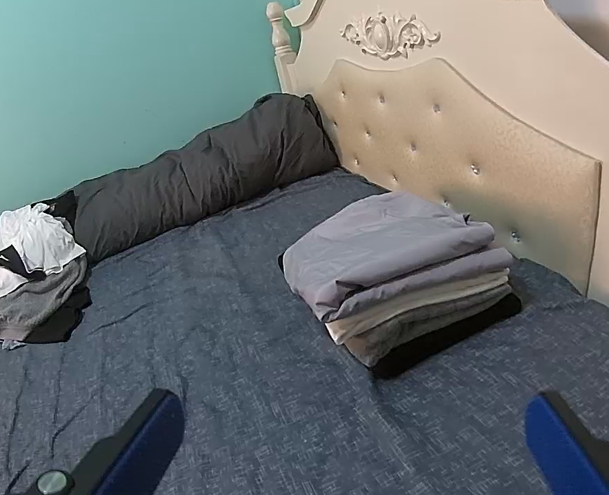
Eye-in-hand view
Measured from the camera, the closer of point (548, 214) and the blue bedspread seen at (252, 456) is the blue bedspread seen at (252, 456).
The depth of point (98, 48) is 46 inches.
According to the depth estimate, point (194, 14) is 49 inches from the camera.
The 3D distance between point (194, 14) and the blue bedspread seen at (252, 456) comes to 52 inches.
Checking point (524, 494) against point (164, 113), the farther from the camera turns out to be point (164, 113).
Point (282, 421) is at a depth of 20 inches.
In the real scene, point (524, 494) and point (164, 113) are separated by 56 inches, point to point.
